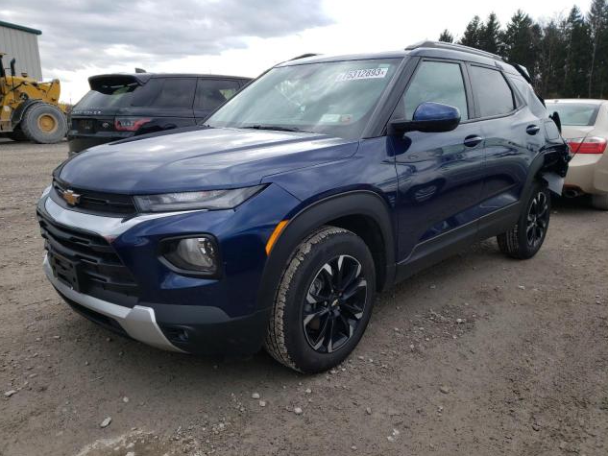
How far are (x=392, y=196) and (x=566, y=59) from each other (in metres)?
58.6

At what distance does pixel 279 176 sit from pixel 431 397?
4.56ft

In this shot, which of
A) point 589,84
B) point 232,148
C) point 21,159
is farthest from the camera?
point 589,84

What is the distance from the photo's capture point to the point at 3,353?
9.22 feet

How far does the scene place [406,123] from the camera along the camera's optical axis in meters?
2.76

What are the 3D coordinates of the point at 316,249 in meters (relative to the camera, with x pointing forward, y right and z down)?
(2.40, 0.06, 0.10)

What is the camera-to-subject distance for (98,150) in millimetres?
2704

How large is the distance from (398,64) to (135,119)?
4602 millimetres

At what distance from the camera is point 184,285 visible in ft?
6.82

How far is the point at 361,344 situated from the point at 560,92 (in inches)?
2244

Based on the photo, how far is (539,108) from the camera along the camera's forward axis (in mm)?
4609

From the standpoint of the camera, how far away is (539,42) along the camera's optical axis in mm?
53516

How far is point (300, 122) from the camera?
3.02m

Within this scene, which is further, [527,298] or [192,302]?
[527,298]

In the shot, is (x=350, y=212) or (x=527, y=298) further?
(x=527, y=298)

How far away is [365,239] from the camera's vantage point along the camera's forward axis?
9.34 ft

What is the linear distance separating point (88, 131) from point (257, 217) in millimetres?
5672

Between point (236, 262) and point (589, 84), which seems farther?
point (589, 84)

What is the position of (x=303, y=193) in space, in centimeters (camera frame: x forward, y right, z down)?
(230, 0, -16)

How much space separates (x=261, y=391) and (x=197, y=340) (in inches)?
22.1

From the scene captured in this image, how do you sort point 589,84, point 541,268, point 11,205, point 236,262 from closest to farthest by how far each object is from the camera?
point 236,262, point 541,268, point 11,205, point 589,84

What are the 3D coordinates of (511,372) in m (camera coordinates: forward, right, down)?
(2.75, 1.18, 0.83)

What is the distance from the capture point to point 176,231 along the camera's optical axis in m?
2.04
